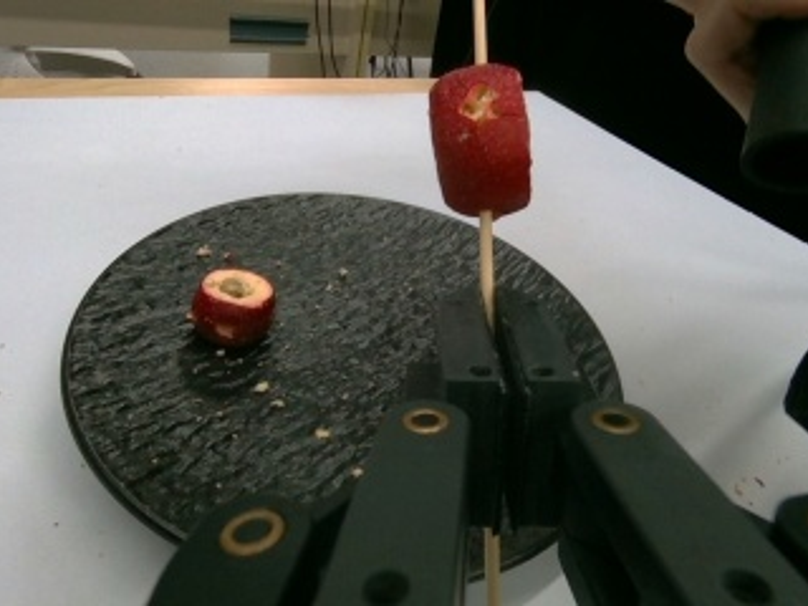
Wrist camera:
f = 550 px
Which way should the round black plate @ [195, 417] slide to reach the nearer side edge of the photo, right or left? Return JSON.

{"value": "left"}

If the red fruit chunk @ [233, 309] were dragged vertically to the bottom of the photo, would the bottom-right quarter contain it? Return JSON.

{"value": "no"}

